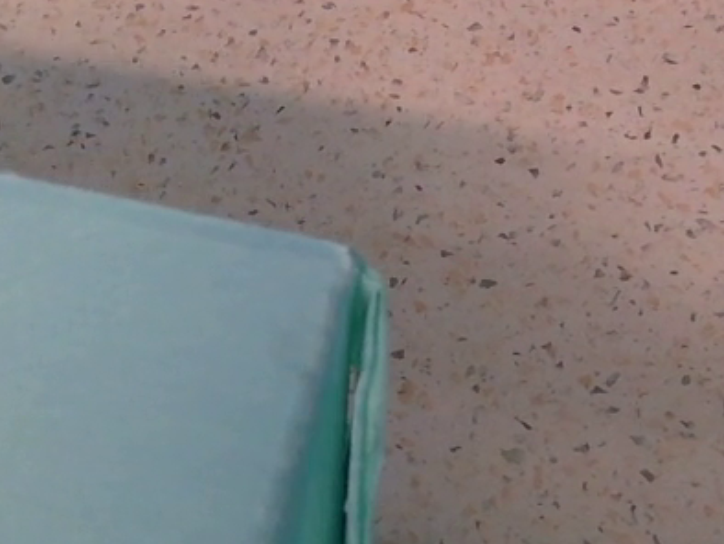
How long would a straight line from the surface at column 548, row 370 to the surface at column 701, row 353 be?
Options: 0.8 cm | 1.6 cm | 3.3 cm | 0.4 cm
3.3 cm

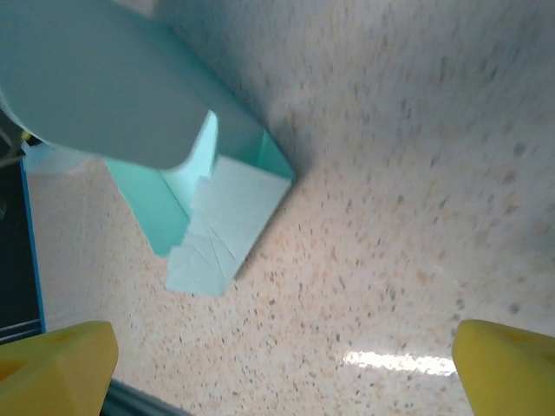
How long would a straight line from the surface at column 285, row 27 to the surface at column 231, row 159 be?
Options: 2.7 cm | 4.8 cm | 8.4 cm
8.4 cm

